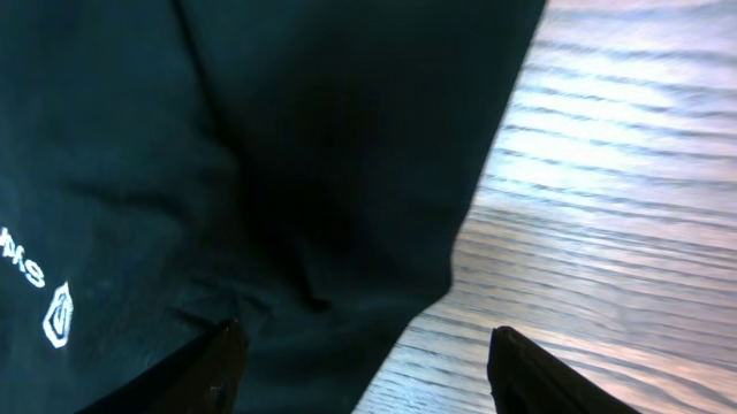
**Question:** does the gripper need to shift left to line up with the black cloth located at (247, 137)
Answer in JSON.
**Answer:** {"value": true}

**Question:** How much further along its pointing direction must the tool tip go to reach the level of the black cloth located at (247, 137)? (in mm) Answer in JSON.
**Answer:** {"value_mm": 69}

